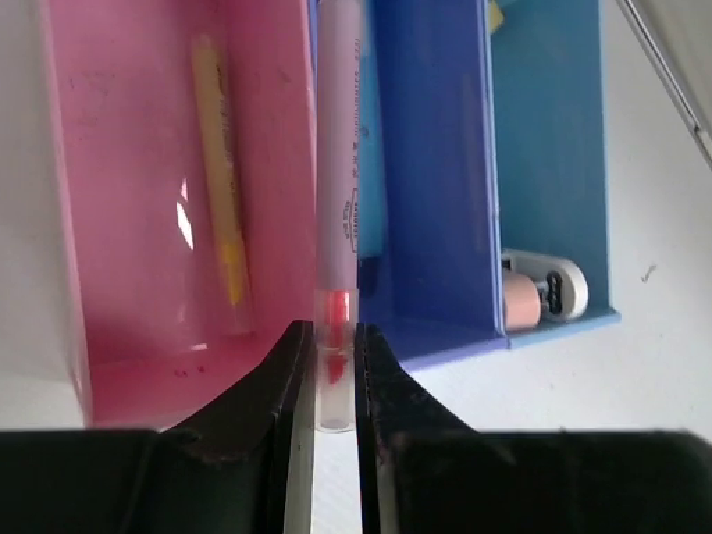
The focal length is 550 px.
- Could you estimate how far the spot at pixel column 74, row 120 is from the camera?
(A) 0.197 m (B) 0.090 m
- A
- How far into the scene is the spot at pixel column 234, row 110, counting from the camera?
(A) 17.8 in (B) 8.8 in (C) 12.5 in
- B
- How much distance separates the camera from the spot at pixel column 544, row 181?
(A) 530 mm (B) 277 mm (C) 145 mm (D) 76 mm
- B
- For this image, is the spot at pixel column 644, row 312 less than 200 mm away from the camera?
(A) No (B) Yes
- A
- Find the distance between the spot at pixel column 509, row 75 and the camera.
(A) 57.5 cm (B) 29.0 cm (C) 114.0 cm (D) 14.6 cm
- B
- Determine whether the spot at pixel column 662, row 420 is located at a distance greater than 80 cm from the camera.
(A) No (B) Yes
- A
